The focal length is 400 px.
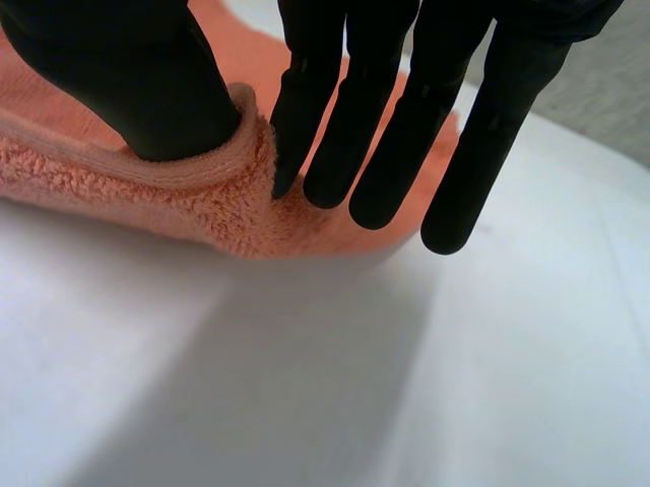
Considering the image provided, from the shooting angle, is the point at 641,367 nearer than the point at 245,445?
No

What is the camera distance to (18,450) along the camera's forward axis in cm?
11.2

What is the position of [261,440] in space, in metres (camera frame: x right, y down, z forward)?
(-0.020, 0.068, 0.134)

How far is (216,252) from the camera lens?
7.32 inches

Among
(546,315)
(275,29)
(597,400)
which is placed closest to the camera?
(597,400)

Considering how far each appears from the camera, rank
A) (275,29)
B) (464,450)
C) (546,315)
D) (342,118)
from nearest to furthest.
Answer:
1. (342,118)
2. (464,450)
3. (546,315)
4. (275,29)

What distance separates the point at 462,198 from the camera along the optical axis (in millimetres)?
114

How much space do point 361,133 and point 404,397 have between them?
0.106 m

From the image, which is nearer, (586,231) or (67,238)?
(67,238)

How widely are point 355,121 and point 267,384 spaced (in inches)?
3.91

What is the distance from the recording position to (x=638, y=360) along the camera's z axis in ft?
0.733

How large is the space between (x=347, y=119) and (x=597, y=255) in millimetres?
267

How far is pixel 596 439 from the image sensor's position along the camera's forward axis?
176 mm

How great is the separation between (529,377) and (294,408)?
11.8 cm

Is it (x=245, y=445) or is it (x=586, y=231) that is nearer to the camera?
(x=245, y=445)

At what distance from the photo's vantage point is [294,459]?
0.133 metres

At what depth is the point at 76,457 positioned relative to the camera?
0.379 feet

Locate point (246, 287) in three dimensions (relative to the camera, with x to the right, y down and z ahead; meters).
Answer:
(-0.033, 0.021, 0.178)

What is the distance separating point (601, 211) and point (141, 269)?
38.8 centimetres

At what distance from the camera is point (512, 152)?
0.411 meters

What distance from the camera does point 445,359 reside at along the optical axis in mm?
183

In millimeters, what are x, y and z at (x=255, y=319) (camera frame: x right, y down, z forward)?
(-28, 33, 168)

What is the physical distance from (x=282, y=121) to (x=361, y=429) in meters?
0.113
